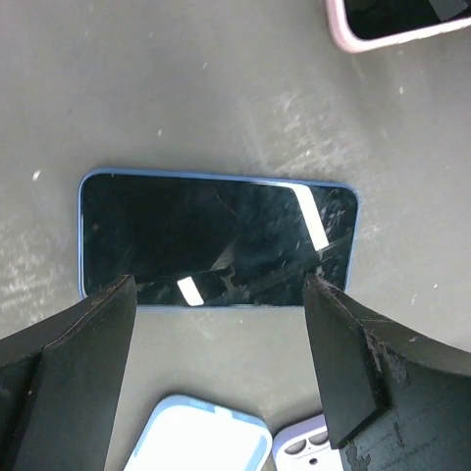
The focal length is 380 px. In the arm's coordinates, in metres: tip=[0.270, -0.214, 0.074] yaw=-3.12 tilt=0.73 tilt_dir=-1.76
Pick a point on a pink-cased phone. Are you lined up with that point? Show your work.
Pink-cased phone: at (301, 448)
Spot straight below the gripper: (201, 257)
Offset right in the picture ≈ 0.066 m
Offset up in the picture ≈ -0.132 m
Picture right, in the arm's axes = (cos(yaw), sin(yaw)) = (cos(-3.12), sin(-3.12)) = (-1.000, -0.022)
Picture up, in the arm's axes = (-sin(yaw), cos(yaw)) = (0.022, -1.000)
Move = offset right × picture right + offset up × picture up = 0.066 × (-1.000, -0.022) + (-0.132) × (0.022, -1.000) = (-0.069, 0.131) m
Goal = tip + move = (0.270, -0.214) + (-0.069, 0.131) = (0.201, -0.083) m
Distance to move = √((-0.069)² + 0.131²) = 0.148 m
Lined up (within 0.02 m)? 0.148 ≥ 0.02, so no
